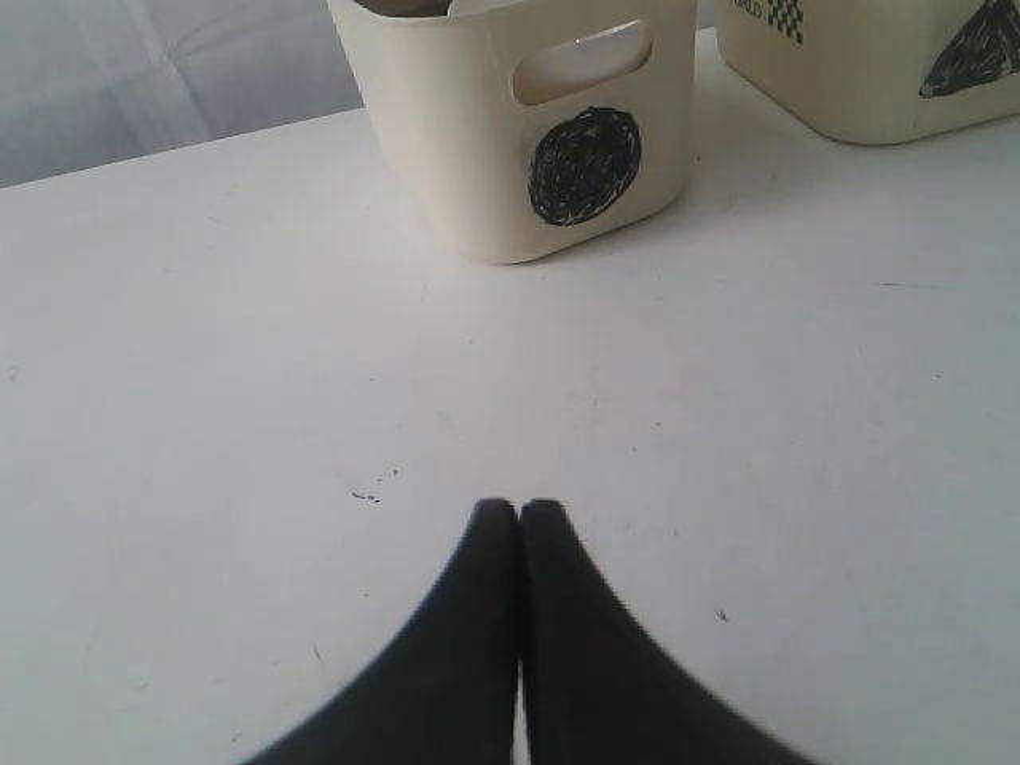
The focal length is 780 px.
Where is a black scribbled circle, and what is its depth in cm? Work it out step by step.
Pixel: (585, 163)
Edges: (530, 195), (639, 137)
Size in pixels = sqrt((639 - 530)^2 + (195 - 137)^2) = 123 px
Actual size ≈ 6.8 cm
Distance from the camera = focal length * actual size / size in pixels = 780 * 6.8 / 123 = 43.1 cm
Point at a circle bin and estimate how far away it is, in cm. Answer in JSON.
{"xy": [521, 171], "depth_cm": 40.8}
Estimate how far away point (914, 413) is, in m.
0.32
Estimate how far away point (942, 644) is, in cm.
24.2
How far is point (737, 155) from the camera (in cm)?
51.3
